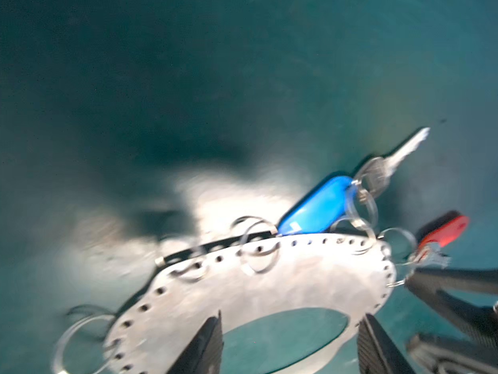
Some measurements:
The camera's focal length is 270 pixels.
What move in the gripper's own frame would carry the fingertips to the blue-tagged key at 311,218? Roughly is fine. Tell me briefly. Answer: Go 1 cm right, 1 cm up and 5 cm forward.
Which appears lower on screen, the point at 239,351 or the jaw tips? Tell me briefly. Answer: The point at 239,351 is lower in the frame.
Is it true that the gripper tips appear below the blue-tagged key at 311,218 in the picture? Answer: Yes.
